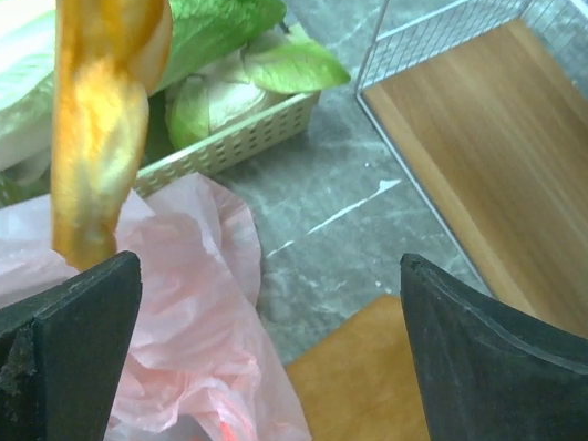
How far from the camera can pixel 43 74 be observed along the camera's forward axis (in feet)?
0.977

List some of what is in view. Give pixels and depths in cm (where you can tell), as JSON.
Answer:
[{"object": "orange twisted strip", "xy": [103, 83], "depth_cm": 11.8}, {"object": "thin pink grocery bag", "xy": [185, 272]}, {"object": "mustard-brown tote", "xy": [357, 382], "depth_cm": 36.5}, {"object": "basket", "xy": [240, 139], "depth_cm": 39.3}]

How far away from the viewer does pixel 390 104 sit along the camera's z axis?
0.453 m

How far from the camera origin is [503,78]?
46.7 cm

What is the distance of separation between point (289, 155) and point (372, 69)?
0.408 ft

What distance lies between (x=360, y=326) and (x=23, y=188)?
307mm

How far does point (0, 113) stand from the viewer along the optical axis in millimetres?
296

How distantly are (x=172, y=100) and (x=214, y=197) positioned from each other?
0.086 m

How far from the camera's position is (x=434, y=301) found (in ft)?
0.375

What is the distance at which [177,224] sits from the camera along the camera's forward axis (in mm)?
314

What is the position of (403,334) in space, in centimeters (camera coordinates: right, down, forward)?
(8.6, 8.9, 38.4)

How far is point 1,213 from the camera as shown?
31.8 cm

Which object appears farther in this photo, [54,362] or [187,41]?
[187,41]

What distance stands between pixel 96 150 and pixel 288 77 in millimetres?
272

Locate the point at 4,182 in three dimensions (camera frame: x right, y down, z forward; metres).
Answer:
(-0.243, -0.032, 0.396)

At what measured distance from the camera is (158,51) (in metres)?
0.124

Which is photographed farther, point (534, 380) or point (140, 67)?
point (140, 67)

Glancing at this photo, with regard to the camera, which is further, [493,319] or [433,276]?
[433,276]
